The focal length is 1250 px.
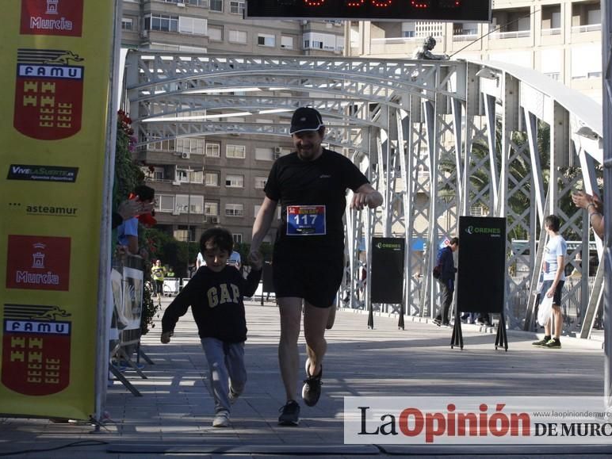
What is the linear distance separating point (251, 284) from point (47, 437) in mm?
1735

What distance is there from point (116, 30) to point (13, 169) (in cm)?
108

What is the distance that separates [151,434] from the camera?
7457mm

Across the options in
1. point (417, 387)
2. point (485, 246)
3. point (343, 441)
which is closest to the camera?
point (343, 441)

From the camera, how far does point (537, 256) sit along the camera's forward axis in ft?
72.5

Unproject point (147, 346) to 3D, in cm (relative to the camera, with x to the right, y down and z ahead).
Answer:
(-206, 153, 1630)

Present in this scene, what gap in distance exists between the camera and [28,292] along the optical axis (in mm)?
7632

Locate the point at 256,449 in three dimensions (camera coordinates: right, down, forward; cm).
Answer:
(-26, 117, 662)

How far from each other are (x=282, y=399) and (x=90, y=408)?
2.29 metres

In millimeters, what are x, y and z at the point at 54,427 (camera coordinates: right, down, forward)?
(-1552, 1222, 7714)

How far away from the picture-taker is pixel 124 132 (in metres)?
12.3

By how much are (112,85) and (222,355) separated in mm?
1866

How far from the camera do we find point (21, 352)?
25.2ft

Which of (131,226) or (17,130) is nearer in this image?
(17,130)

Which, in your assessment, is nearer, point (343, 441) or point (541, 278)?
point (343, 441)

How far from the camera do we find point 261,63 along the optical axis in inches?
1195

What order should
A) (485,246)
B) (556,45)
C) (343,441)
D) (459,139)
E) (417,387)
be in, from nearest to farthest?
(343,441)
(417,387)
(485,246)
(459,139)
(556,45)

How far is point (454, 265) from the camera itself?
2634 cm

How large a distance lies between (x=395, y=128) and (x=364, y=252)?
26.6 feet

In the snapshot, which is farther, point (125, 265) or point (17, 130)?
point (125, 265)

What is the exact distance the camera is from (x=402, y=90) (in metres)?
30.5

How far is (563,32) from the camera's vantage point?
69.2 m

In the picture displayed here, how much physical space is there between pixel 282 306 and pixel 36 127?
1913 millimetres
